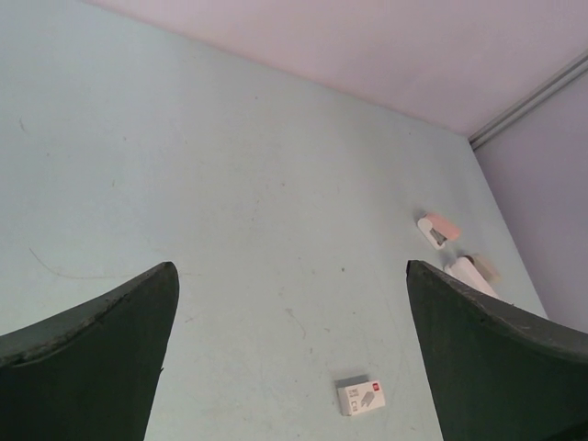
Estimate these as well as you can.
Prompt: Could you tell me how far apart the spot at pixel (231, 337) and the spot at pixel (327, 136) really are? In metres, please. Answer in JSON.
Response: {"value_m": 0.393}

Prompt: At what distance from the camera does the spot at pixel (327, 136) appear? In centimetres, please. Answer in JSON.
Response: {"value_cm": 67.9}

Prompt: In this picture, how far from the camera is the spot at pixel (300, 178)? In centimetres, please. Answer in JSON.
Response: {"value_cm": 59.5}

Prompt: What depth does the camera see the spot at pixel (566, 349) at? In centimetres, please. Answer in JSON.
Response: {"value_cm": 6.6}

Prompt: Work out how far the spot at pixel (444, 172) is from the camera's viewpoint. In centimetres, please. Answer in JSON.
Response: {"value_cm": 83.5}

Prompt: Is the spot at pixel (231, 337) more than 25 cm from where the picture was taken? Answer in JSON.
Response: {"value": true}

